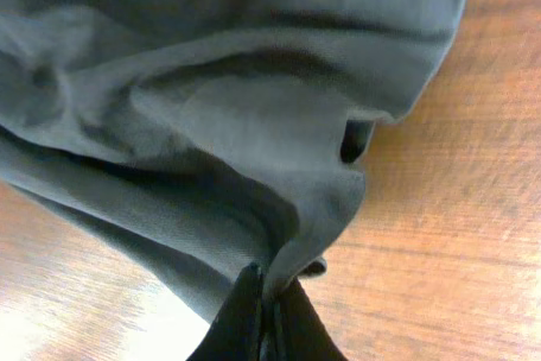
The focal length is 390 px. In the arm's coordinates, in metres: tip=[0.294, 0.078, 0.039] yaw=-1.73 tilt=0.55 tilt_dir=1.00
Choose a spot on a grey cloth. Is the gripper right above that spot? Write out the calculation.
Grey cloth: pixel (160, 74)
Spot straight below the gripper: (335, 219)
Gap right in the picture ≈ -0.076 m
Gap up in the picture ≈ 0.049 m
Picture right, in the arm's axes = (cos(yaw), sin(yaw)) = (cos(-1.73), sin(-1.73)) = (-0.159, -0.987)
Picture up, in the arm's axes = (-sin(yaw), cos(yaw)) = (0.987, -0.159)
Move = gap right * picture right + gap up * picture up = -0.076 * (-0.159, -0.987) + 0.049 * (0.987, -0.159) = (0.060, 0.067) m
New position = tip + move = (0.294, 0.078) + (0.060, 0.067) = (0.354, 0.145) m
Distance to move = sqrt(0.060^2 + 0.067^2) = 0.090 m
Lined up (within 0.02 m)? 0.090 >= 0.02, so no
